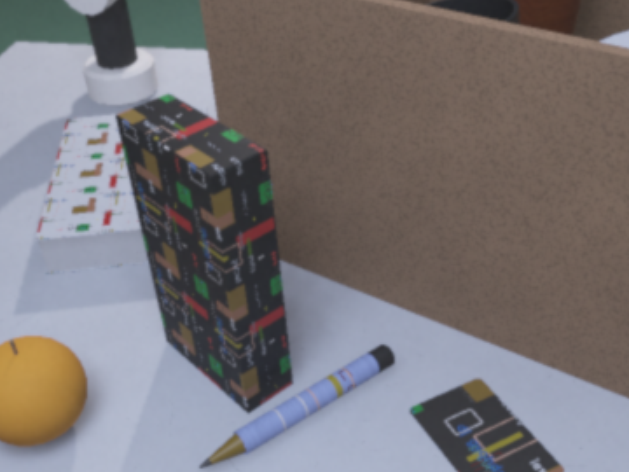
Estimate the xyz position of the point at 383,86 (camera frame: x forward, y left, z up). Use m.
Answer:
(0.514, -0.041, 0.088)

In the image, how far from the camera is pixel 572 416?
0.520 m

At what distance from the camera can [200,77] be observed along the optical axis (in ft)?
3.018

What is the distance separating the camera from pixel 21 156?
810mm

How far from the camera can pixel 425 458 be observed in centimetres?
50.2

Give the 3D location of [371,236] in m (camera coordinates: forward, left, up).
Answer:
(0.589, -0.039, -0.001)

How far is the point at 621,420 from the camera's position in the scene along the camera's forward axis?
51.5 centimetres

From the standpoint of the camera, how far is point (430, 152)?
0.520 m

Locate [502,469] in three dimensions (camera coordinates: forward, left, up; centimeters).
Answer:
(49.2, -10.8, -13.4)

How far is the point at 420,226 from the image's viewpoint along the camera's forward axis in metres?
0.557

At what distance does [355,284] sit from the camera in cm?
62.5

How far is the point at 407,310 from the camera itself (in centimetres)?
60.6
